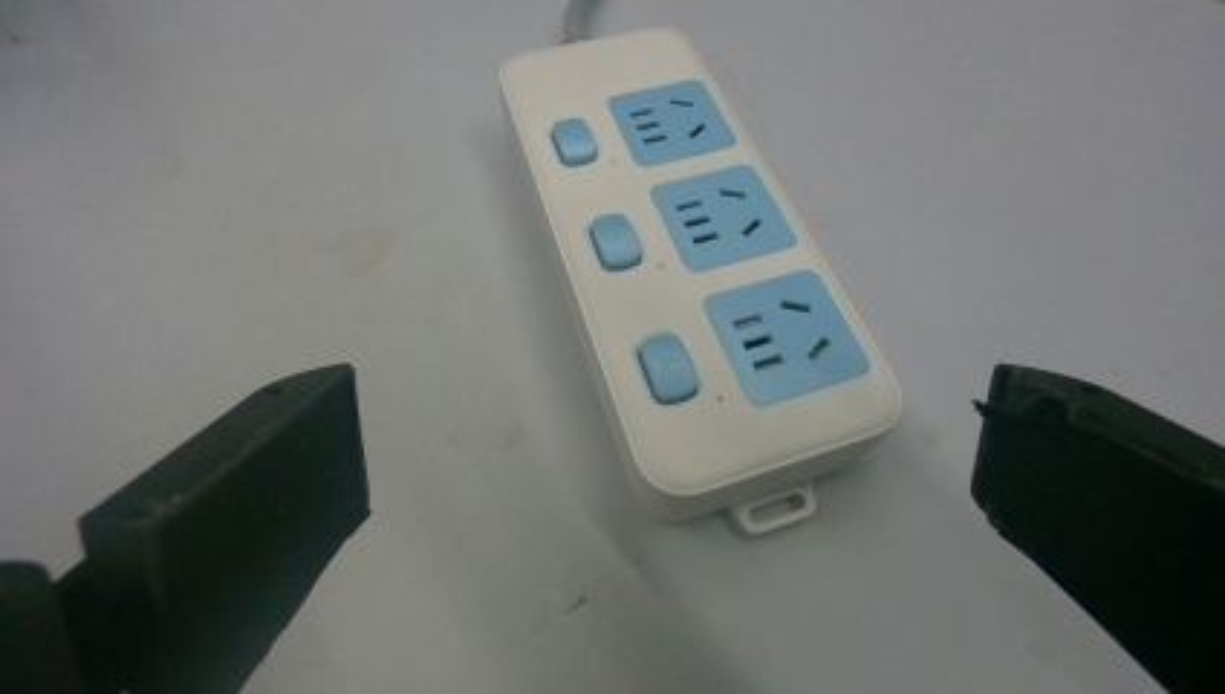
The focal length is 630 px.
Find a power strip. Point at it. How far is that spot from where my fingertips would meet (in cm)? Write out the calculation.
Where the fingertips would meet: pixel (661, 383), depth ~ 11.2 cm
Power strip: pixel (700, 261), depth ~ 17.4 cm
Forward = object depth - fingertip depth = 17.4 - 11.2 = 6.2 cm
Right of the fingertips ~ 1.6 cm
Down from the fingertips ~ -3.0 cm
Distance = sqrt(forward**2 + right**2 + down**2) = sqrt(6.2**2 + 1.6**2 + (-3.0)**2) = 7.1 cm
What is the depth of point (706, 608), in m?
0.158
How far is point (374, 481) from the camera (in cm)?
17.3
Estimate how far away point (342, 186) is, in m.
0.226
